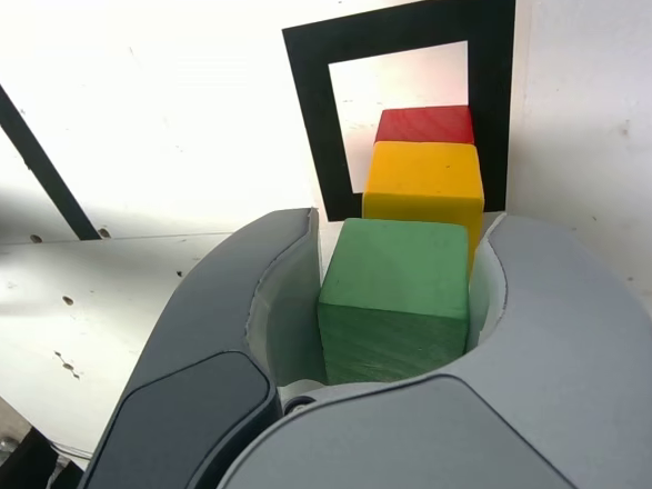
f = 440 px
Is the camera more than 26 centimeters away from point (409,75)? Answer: Nope
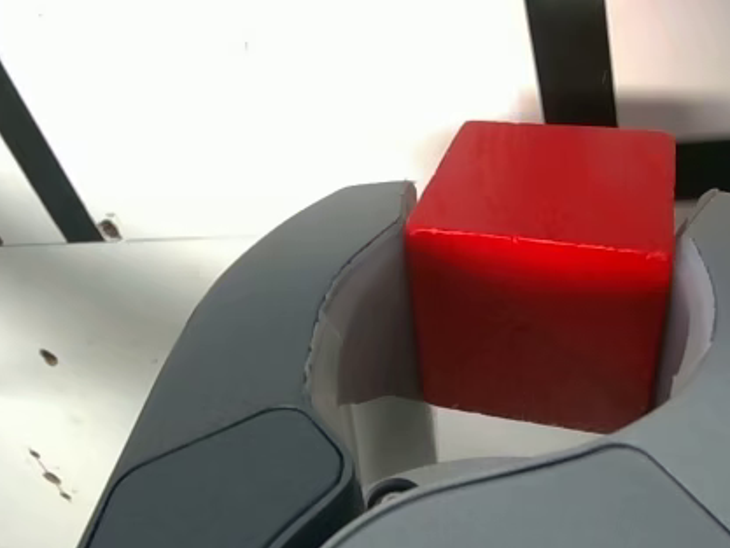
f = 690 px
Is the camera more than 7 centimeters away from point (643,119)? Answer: Yep
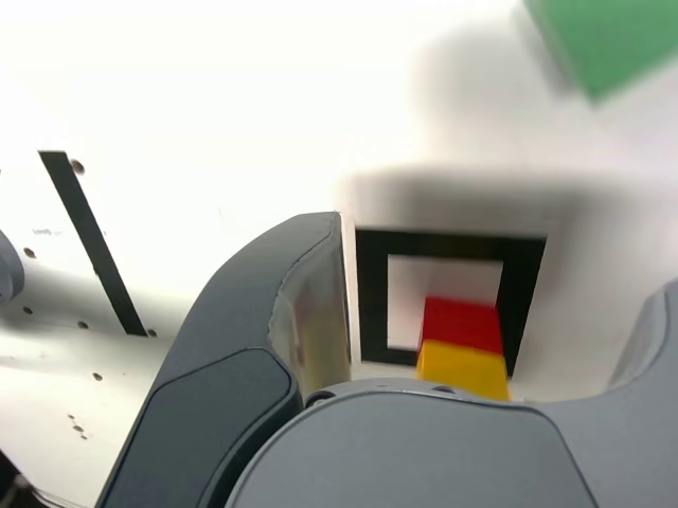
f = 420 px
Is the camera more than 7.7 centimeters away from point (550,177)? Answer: Yep
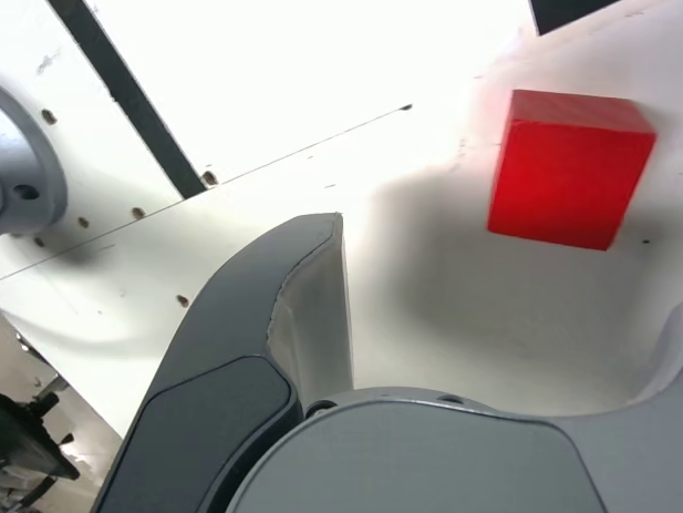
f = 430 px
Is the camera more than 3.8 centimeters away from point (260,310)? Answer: Yep
